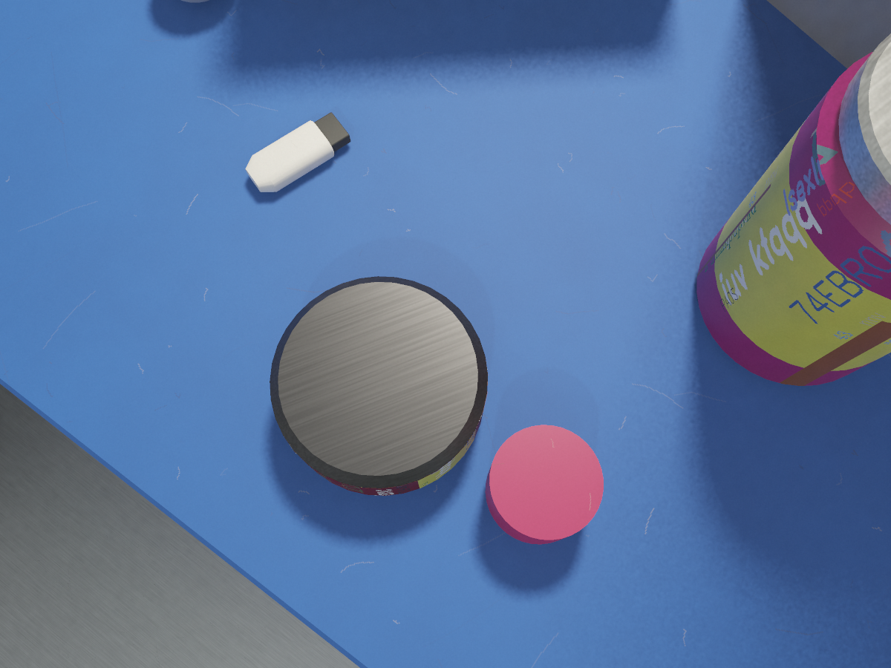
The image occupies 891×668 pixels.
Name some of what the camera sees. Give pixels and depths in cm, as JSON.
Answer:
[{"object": "can", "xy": [379, 385], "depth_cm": 30.4}, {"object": "cylinder", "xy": [543, 485], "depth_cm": 29.5}]

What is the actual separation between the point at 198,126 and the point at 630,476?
0.255 m

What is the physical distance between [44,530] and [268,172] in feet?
3.309

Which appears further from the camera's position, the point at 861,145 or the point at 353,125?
the point at 353,125

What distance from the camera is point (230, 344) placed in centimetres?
34.5

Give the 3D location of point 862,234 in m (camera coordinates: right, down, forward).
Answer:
(0.119, -0.028, 0.226)

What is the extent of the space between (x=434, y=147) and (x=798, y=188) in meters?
0.177

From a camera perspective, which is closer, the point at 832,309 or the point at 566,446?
the point at 832,309

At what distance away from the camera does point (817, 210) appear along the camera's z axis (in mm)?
238

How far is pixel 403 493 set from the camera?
1.051 feet

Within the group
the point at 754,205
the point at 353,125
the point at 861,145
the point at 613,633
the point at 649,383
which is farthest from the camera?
the point at 353,125

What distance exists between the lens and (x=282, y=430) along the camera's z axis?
30.2 cm

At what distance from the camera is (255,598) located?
1126mm

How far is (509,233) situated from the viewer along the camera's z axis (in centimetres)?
36.1

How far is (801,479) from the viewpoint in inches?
12.91

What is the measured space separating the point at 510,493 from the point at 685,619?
9.0 cm

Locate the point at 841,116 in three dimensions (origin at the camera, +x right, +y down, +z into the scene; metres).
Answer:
(0.114, -0.062, 0.228)

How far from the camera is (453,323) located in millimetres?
311
